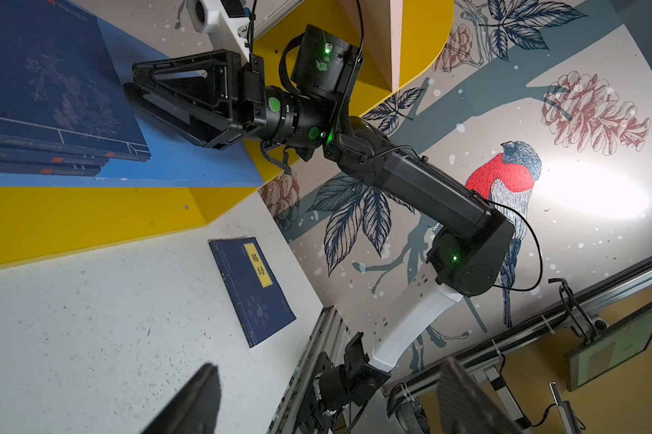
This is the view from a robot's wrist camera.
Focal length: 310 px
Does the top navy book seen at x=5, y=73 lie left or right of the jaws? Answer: left
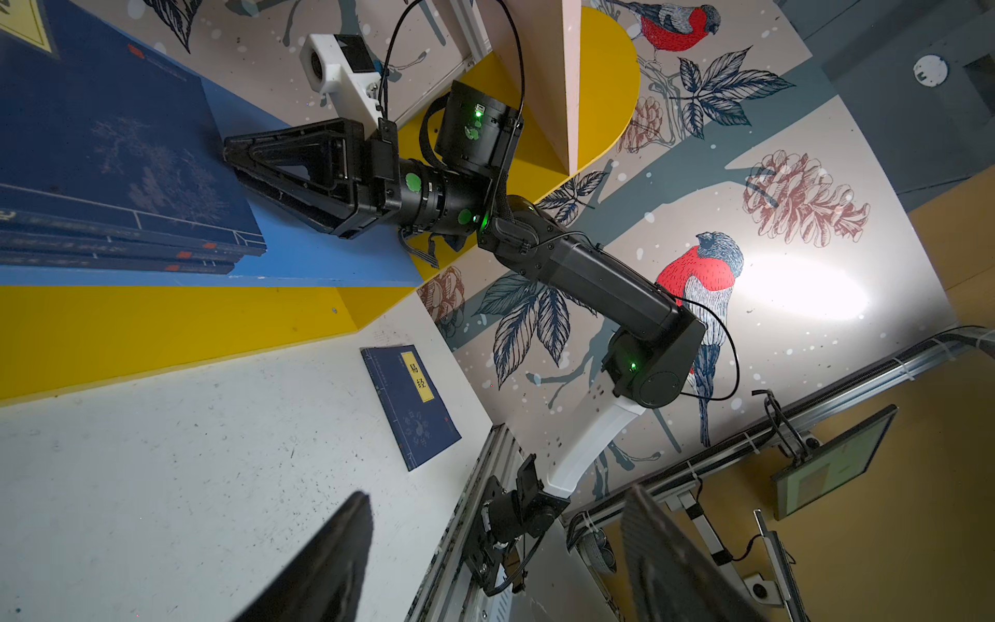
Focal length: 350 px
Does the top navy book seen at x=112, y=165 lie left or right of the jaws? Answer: left
